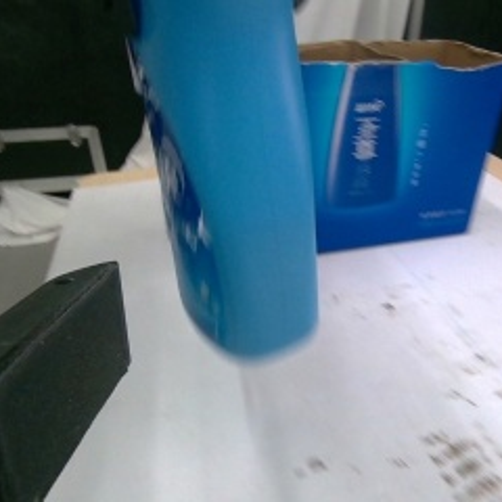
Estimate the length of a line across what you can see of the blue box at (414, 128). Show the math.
Real size: about 18.4 cm
Edges: (406, 42), (424, 236)
Size in the image = sqrt((424 - 406)^2 + (236 - 42)^2) = 195 px
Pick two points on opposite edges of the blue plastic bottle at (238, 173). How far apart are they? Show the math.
Real size: about 4.4 cm
Edges: (162, 183), (310, 164)
Size in the image = sqrt((310 - 162)^2 + (183 - 164)^2) = 149 px
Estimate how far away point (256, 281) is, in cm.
14.4
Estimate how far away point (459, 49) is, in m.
0.43
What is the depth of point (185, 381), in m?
0.28
